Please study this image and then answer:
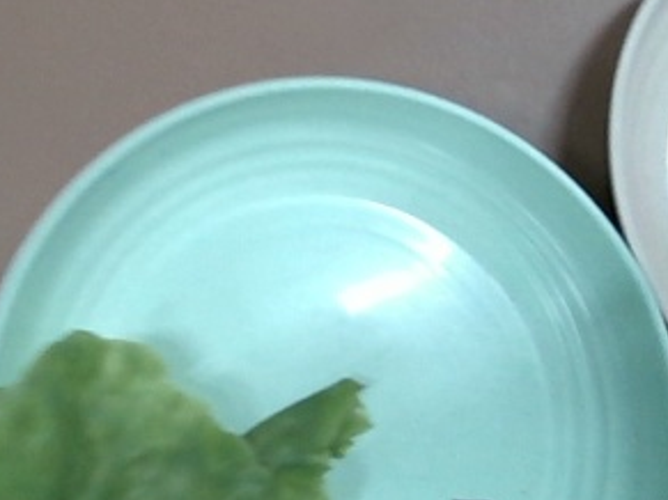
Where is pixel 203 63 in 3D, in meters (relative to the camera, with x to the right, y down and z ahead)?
(-0.044, -0.062, 0.291)

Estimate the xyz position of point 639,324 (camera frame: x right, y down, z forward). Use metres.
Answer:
(0.088, 0.021, 0.270)

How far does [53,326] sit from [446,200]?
0.412ft

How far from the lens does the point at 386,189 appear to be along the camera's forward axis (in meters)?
0.282

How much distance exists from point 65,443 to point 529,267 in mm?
147

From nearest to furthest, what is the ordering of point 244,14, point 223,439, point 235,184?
1. point 223,439
2. point 235,184
3. point 244,14

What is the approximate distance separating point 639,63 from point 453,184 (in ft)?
0.238

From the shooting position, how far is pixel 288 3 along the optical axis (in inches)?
11.77

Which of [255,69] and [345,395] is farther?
[255,69]

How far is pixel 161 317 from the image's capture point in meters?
0.269

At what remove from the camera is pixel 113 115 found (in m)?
0.283

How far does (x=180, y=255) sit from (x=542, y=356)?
11.5cm

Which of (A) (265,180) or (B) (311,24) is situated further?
(B) (311,24)

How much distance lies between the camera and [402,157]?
0.915 ft

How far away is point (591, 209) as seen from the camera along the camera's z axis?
26.8 cm

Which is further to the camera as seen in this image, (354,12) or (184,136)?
(354,12)

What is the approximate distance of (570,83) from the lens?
0.308m

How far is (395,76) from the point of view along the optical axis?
0.300 meters

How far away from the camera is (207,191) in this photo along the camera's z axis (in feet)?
0.892

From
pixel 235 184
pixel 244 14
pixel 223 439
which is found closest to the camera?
pixel 223 439

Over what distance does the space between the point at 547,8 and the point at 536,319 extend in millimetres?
110

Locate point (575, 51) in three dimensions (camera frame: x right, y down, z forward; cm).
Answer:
(8.2, -6.8, 31.1)

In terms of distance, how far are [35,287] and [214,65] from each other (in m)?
0.095
